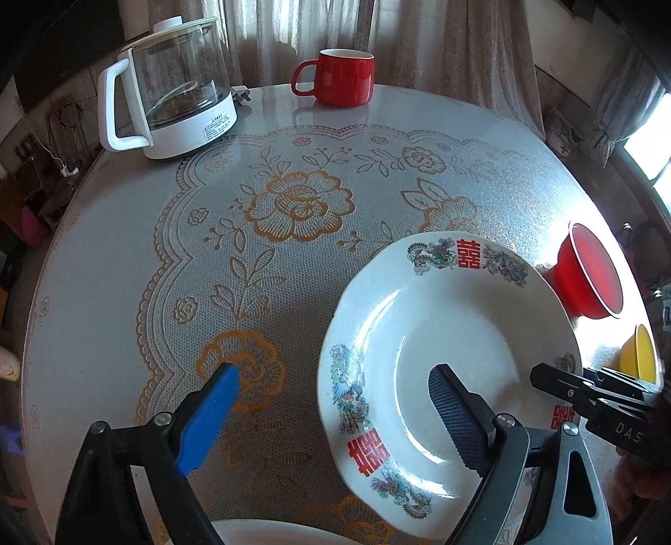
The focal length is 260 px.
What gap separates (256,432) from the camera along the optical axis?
0.132 m

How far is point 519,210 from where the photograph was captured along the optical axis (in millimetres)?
243

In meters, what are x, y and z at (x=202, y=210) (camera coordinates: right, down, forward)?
(-0.117, -0.073, 0.201)

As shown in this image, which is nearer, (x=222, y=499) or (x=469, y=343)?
(x=222, y=499)

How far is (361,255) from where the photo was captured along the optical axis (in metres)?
0.191

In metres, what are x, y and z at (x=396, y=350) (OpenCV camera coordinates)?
(0.038, 0.035, 0.149)

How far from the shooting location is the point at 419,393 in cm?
14.3

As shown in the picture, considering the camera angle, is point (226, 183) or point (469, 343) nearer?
point (469, 343)

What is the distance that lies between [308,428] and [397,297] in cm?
9.3

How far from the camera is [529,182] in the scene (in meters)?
0.281

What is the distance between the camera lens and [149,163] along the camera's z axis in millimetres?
235

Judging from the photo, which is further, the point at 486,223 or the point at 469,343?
the point at 486,223

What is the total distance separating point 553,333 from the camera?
144 mm

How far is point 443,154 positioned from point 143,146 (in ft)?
1.181

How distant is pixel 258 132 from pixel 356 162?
0.435ft

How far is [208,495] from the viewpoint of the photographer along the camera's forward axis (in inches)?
4.25

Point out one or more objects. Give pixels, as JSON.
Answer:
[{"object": "lace-patterned tablecloth", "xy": [294, 201]}]

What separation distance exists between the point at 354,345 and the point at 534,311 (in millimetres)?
147
